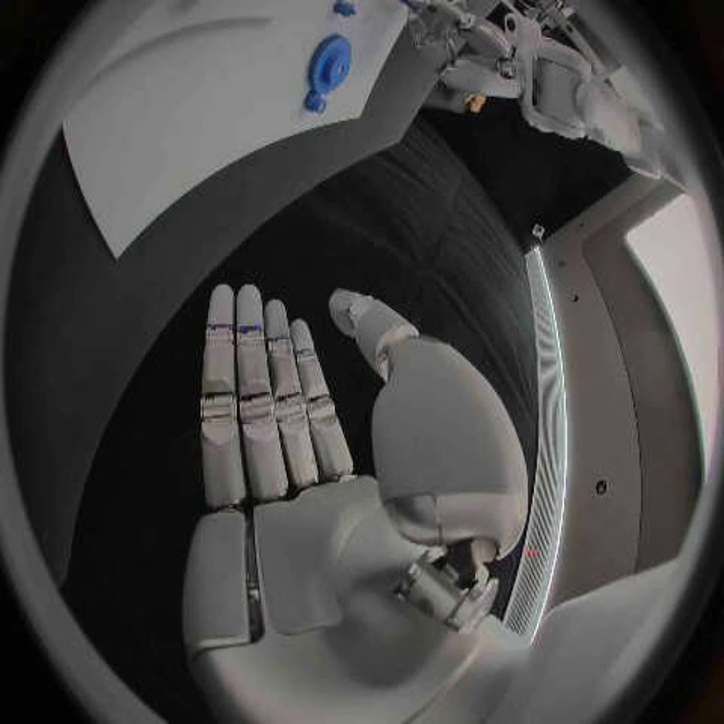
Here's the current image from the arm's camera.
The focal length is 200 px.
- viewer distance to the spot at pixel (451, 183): 1396 mm
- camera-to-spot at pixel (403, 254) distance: 855 mm
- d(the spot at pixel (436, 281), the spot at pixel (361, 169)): 616 mm
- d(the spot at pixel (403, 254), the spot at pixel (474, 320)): 518 mm
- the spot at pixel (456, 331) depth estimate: 907 mm
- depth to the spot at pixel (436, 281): 921 mm
